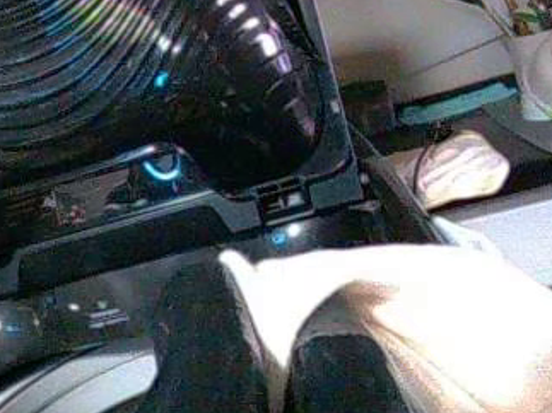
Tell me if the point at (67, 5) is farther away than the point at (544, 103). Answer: No.
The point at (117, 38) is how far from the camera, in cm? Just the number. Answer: 55.4
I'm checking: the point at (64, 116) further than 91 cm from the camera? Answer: No.
